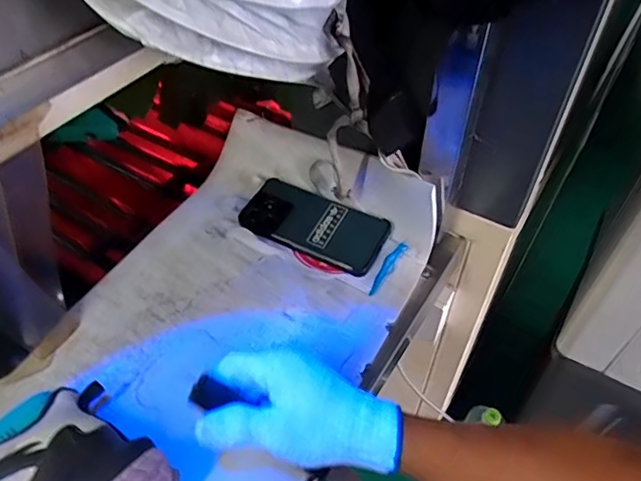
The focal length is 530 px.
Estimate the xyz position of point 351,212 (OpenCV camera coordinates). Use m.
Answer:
(0.036, -0.033, 0.614)

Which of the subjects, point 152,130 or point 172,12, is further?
point 152,130

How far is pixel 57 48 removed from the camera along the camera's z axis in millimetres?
425

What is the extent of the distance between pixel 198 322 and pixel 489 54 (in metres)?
0.373

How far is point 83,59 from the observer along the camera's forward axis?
1.441 ft

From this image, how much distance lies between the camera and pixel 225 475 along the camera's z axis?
17.07 inches

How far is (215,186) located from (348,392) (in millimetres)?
354

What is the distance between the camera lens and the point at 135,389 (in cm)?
49.0

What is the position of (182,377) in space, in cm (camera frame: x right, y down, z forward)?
(-13.1, 13.0, 50.1)

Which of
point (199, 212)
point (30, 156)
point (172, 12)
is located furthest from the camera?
point (199, 212)

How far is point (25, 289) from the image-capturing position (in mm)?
483

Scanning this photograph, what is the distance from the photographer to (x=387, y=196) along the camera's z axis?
60.9 centimetres

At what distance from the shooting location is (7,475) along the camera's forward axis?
37.1 cm

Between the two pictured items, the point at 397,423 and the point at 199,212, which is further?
the point at 199,212

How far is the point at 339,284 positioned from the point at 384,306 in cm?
5.4

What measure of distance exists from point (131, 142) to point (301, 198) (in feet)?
1.085

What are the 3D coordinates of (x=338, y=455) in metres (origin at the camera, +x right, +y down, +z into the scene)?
(0.013, 0.162, 0.396)

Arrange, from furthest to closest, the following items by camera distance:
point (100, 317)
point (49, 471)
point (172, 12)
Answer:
point (100, 317)
point (49, 471)
point (172, 12)

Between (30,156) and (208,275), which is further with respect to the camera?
(208,275)

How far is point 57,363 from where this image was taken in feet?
1.667

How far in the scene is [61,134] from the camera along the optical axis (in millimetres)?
774

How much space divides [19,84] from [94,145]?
0.411m

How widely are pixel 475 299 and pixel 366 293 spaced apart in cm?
20.7
